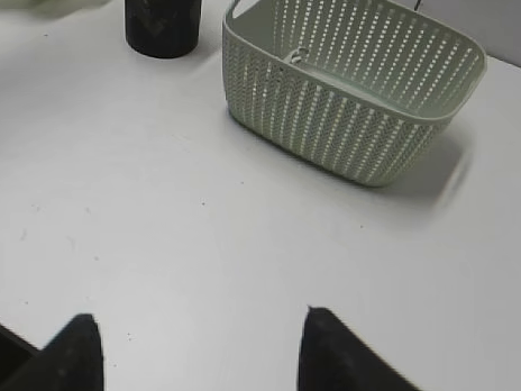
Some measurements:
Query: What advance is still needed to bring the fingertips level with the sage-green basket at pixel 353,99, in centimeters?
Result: approximately 30.5 cm
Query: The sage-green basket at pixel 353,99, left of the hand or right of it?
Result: right
